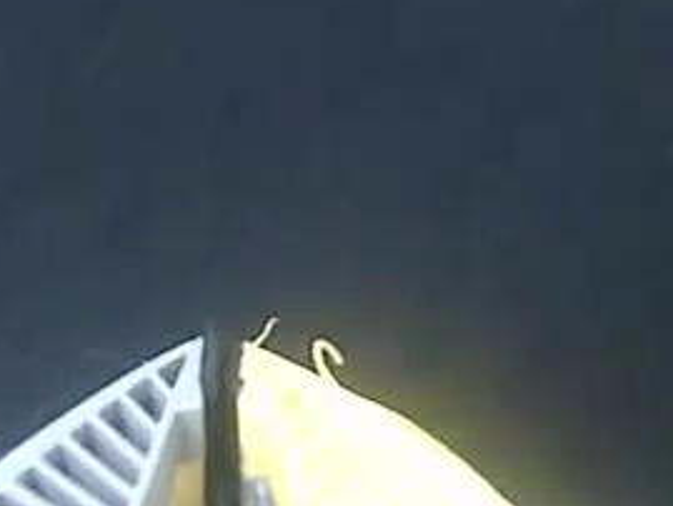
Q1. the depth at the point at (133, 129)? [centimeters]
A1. 21.2 cm

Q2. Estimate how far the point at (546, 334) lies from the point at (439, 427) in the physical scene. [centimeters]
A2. 2.6 cm

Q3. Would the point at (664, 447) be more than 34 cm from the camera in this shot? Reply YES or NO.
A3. NO

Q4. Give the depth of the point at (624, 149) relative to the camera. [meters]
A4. 0.222 m

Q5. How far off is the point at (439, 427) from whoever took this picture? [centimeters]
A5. 19.8 cm

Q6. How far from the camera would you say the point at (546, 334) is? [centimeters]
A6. 20.4 cm

